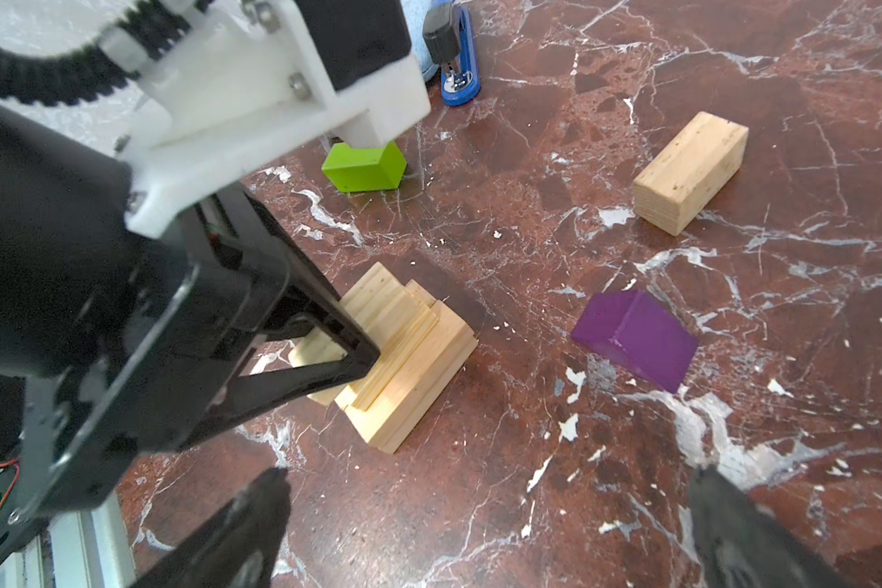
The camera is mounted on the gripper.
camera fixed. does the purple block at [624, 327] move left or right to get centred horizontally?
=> left
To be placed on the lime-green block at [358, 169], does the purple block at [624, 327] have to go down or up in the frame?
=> up
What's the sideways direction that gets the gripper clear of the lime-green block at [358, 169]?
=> right
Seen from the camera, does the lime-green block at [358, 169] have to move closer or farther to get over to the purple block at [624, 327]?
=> closer
